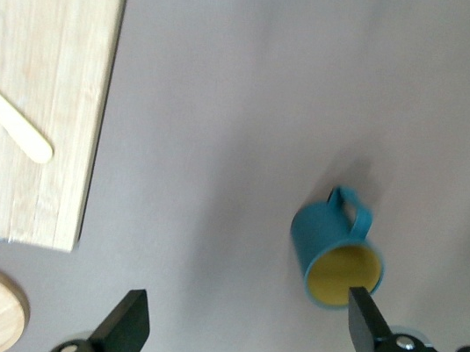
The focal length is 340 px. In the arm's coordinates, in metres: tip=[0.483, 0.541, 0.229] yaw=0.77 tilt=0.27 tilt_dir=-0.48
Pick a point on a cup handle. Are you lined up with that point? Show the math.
Cup handle: pixel (343, 197)
Where the gripper would land: (241, 151)
Error right in the picture ≈ 0.107 m
Error up in the picture ≈ -0.048 m
Picture right, in the arm's axes = (cos(yaw), sin(yaw)) = (cos(0.77), sin(0.77)) = (0.718, 0.696)
Picture up, in the arm's axes = (-sin(yaw), cos(yaw)) = (-0.696, 0.718)
Move = error right × picture right + error up × picture up = 0.107 × (0.718, 0.696) + (-0.048) × (-0.696, 0.718) = (0.110, 0.040) m
Target = tip + move = (0.483, 0.541) + (0.110, 0.040) = (0.593, 0.581) m
Length of the move = √(0.110² + 0.040²) = 0.117 m
Lined up (within 0.02 m)? 0.117 ≥ 0.02, so no
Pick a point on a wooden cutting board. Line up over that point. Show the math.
Wooden cutting board: pixel (55, 6)
Where the gripper would land: (241, 151)
Error right in the picture ≈ -0.153 m
Error up in the picture ≈ 0.141 m
Picture right, in the arm's axes = (cos(yaw), sin(yaw)) = (cos(0.77), sin(0.77)) = (0.718, 0.696)
Picture up, in the arm's axes = (-sin(yaw), cos(yaw)) = (-0.696, 0.718)
Move = error right × picture right + error up × picture up = -0.153 × (0.718, 0.696) + 0.141 × (-0.696, 0.718) = (-0.208, -0.005) m
Target = tip + move = (0.483, 0.541) + (-0.208, -0.005) = (0.275, 0.536) m
Length of the move = √((-0.208)² + (-0.005)²) = 0.208 m
Lined up before the move (within 0.02 m)? 0.208 ≥ 0.02, so no
